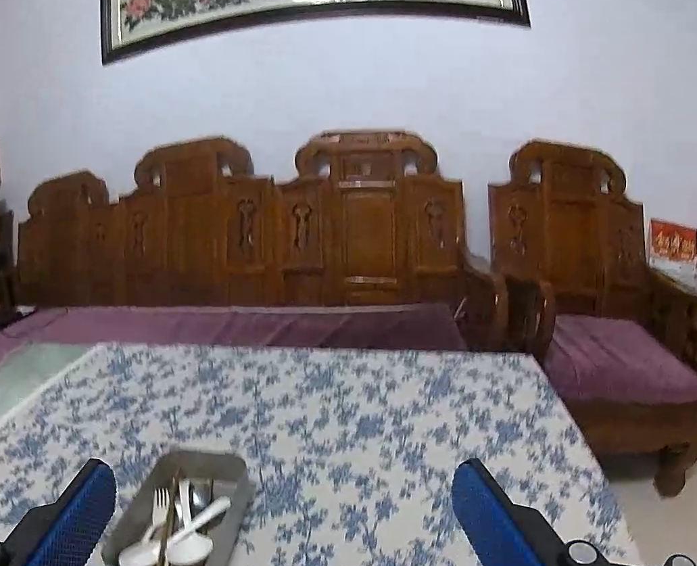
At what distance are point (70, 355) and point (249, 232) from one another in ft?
2.78

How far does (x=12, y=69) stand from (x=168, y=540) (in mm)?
2489

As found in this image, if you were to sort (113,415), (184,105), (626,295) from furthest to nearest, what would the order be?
(184,105), (626,295), (113,415)

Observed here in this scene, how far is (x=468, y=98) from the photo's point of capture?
57.05 inches

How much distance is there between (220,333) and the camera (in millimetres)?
1299

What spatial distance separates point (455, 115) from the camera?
1473 millimetres

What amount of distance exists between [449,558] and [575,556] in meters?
0.41

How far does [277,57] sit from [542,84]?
1.04m

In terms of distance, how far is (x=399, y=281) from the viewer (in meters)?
1.52

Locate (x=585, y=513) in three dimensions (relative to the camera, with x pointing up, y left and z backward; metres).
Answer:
(-0.282, -0.331, -0.426)

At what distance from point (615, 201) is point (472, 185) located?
2.020ft

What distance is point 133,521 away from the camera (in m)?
0.38

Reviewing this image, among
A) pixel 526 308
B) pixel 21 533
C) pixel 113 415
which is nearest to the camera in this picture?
pixel 21 533

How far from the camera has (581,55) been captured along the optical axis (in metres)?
1.33

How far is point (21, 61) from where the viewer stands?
1501 millimetres

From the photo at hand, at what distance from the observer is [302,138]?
1549mm

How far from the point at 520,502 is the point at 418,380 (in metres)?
0.35

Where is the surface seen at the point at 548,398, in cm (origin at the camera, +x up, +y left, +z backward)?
(-20.2, -38.9, -70.9)

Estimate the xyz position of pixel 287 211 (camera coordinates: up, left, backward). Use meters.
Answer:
(0.275, 0.225, -1.562)

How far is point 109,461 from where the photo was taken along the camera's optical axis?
20.36 inches

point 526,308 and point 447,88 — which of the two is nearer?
point 526,308

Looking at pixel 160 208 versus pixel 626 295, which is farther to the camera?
pixel 160 208

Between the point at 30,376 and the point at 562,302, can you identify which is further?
the point at 562,302
